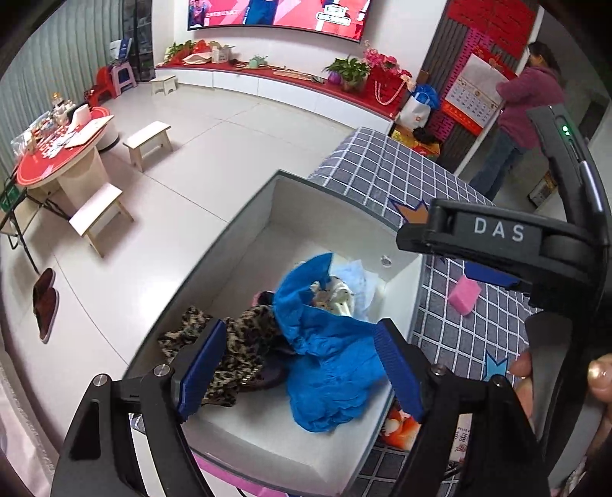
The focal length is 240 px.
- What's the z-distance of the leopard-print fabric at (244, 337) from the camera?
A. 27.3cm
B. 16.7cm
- B.
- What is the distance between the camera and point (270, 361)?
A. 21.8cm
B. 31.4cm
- A.
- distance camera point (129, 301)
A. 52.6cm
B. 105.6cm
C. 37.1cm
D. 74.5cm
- D.
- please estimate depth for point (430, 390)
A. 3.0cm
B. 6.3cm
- B.
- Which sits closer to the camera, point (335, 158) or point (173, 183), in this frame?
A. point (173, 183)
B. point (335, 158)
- B.
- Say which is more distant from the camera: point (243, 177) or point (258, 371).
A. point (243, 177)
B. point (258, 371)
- A.
